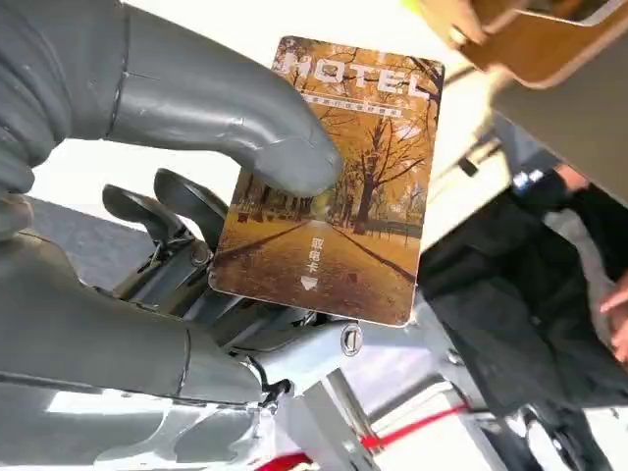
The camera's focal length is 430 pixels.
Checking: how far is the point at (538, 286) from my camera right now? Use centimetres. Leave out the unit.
78.0
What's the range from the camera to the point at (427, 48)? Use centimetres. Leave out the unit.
37.3
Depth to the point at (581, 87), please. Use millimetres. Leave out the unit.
356
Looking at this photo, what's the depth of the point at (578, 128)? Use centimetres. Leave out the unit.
33.9
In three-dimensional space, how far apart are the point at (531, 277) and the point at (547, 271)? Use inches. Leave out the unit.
1.2
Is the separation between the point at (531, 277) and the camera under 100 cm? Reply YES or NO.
YES
